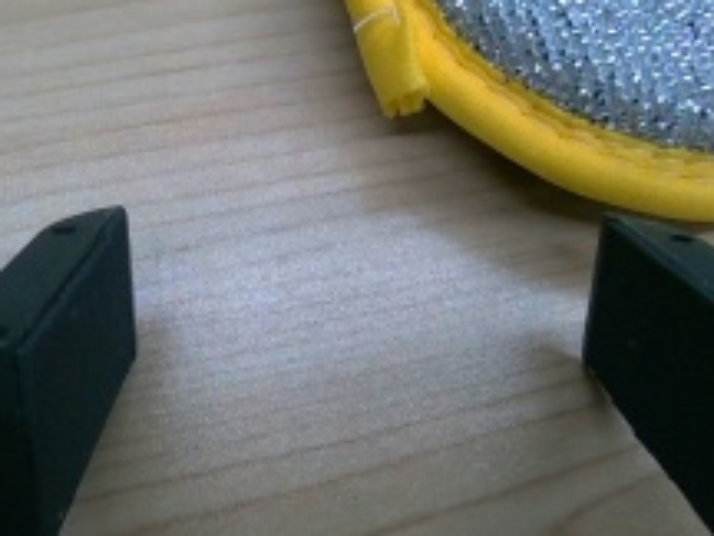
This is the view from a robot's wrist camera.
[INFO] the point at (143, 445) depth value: 4.1 inches
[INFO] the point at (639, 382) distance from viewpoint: 3.5 inches
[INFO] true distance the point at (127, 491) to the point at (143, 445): 0.3 inches
